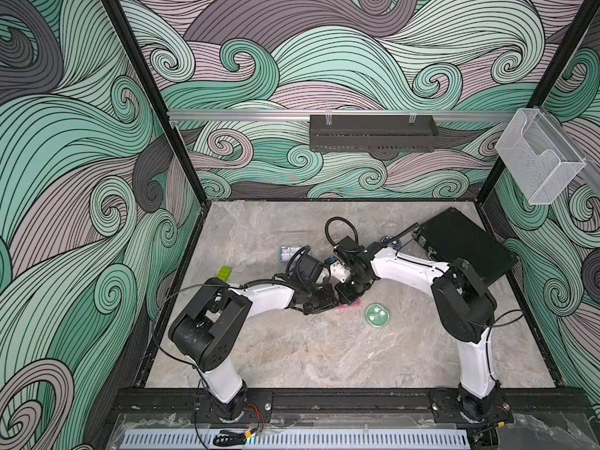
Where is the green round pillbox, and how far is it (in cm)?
(377, 315), 89.9 cm
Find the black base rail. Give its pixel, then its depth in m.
(124, 401), 0.767 m
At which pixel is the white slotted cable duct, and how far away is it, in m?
(429, 438), 0.710 m
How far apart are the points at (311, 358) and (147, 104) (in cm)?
91.6
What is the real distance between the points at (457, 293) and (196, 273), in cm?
84.6
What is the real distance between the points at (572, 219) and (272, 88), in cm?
96.4
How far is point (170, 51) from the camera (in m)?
0.84
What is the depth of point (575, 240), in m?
0.81
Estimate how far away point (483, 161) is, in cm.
113.4
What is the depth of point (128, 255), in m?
0.83
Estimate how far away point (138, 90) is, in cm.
86.7
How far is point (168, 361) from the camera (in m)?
0.83
